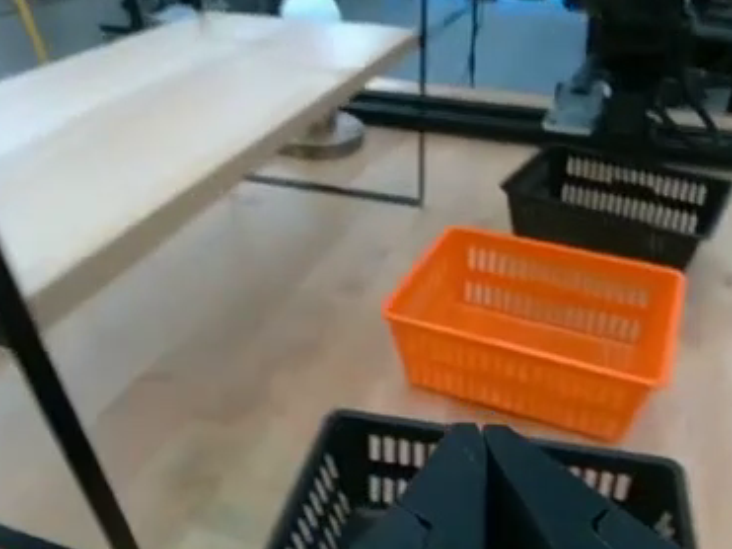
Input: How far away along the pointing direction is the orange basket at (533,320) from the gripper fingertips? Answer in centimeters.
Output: 31.2 centimeters ahead.
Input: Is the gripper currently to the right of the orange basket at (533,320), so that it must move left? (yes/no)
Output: no
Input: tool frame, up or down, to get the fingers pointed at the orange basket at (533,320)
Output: It's down in the gripper's frame.
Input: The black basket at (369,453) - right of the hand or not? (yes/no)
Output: no
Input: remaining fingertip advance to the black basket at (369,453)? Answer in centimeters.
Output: Approximately 16.2 centimeters.
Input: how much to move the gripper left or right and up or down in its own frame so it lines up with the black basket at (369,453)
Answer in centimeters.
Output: It's 3.3 centimeters left and 9.7 centimeters down.
